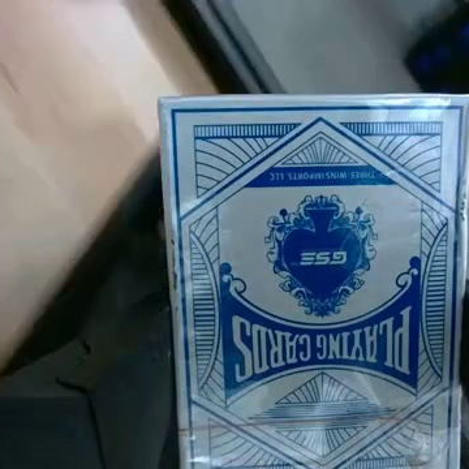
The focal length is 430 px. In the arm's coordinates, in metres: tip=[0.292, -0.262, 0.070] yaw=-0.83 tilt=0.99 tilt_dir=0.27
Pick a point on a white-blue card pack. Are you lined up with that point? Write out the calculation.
White-blue card pack: pixel (315, 272)
Spot straight below the gripper: (322, 302)
Offset right in the image ≈ -0.017 m
Offset up in the image ≈ -0.002 m
Image right, in the arm's axes = (cos(yaw), sin(yaw)) = (cos(-0.83), sin(-0.83)) = (0.675, -0.738)
Image up, in the arm's axes = (-sin(yaw), cos(yaw)) = (0.738, 0.675)
Move = offset right · image right + offset up · image up = -0.017 · (0.675, -0.738) + (-0.002) · (0.738, 0.675) = (-0.013, 0.011) m
Target = tip + move = (0.292, -0.262) + (-0.013, 0.011) = (0.279, -0.251) m
Length of the move = √((-0.013)² + 0.011²) = 0.017 m
Lined up (within 0.02 m)? 0.017 < 0.02, so yes
